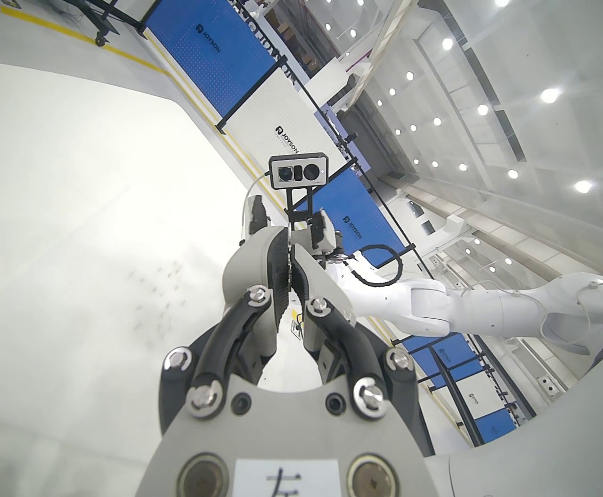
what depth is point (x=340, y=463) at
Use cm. Roughly 4.9 cm.
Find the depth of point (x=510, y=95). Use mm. 5171 mm from the camera.
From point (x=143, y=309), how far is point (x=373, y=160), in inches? They're about 377.6 in apart.
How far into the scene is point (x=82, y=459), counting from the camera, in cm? Around 14.3 cm.
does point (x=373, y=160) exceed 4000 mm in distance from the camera Yes.
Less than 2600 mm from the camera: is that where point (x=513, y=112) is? No.
